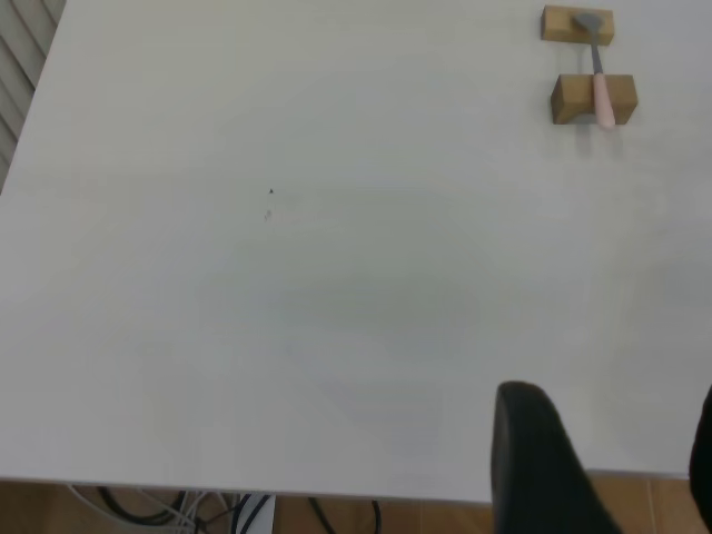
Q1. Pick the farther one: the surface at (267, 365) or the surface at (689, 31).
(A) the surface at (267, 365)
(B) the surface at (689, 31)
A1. (B) the surface at (689, 31)

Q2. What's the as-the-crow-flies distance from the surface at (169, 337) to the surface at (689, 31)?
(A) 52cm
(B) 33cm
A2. (A) 52cm

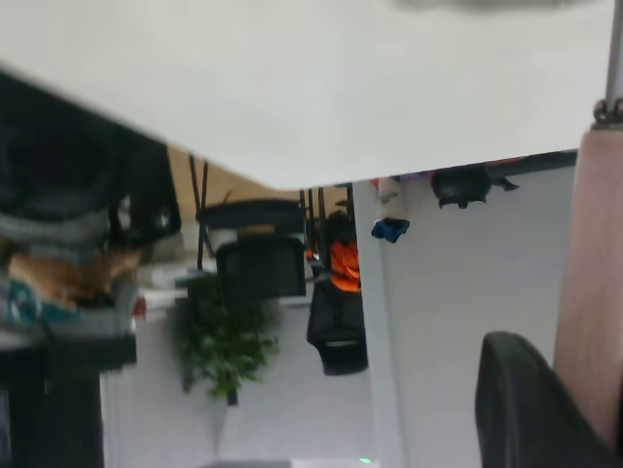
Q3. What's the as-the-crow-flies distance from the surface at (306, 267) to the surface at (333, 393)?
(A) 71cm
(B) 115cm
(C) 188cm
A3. (A) 71cm

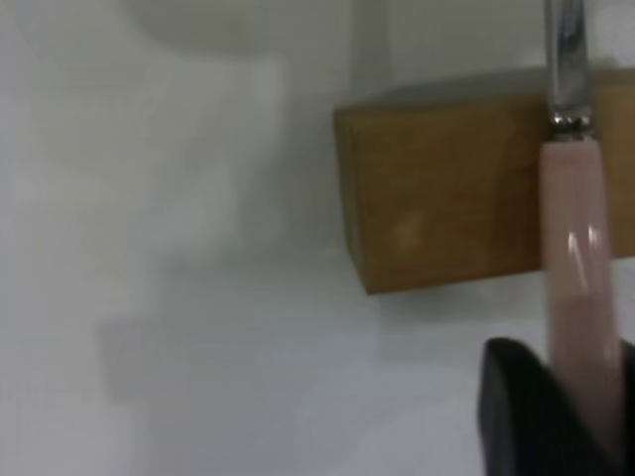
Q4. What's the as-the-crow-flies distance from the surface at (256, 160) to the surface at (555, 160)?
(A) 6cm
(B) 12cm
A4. (A) 6cm

